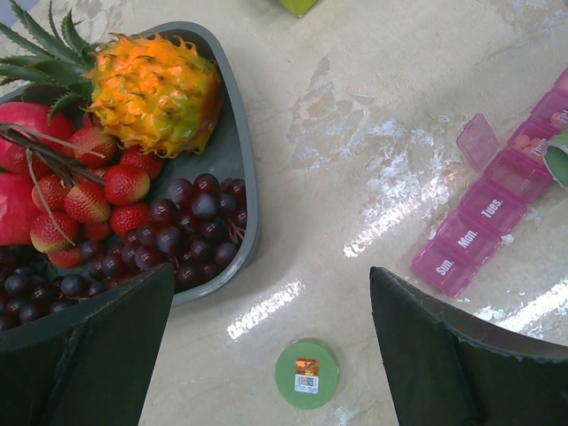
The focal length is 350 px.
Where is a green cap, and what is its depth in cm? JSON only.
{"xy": [306, 366], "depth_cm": 26.4}
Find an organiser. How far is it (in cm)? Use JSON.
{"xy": [516, 177], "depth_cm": 25.9}
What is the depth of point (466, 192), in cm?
25.8
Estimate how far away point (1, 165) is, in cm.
32.8
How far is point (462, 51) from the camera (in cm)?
30.2
